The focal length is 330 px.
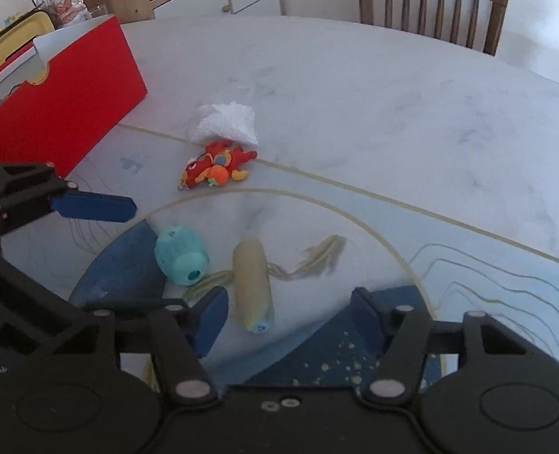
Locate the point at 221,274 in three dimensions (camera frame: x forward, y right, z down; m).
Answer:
(0.197, -0.035, 0.029)

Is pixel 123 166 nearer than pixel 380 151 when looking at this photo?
No

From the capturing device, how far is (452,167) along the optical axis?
0.220m

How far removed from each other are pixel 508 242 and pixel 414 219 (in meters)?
0.068

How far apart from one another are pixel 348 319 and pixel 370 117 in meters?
0.176

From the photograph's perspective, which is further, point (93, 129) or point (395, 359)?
point (93, 129)

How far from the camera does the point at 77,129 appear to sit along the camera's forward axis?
27.8cm

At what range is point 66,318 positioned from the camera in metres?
0.104

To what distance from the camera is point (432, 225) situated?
0.196m

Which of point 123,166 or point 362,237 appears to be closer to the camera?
point 362,237

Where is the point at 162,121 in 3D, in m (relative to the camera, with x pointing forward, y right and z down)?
(0.307, -0.119, -0.105)

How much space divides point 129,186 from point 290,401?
0.249 m

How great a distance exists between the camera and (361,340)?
162mm

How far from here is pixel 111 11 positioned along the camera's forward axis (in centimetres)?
60.3

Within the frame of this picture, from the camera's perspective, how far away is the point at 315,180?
231mm

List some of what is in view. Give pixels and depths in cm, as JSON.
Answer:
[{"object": "red box", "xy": [55, 110], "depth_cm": 24.6}, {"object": "yellow roll", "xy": [253, 285], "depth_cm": 16.7}]

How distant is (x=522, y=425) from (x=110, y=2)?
35.77 inches

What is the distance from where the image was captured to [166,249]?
187mm
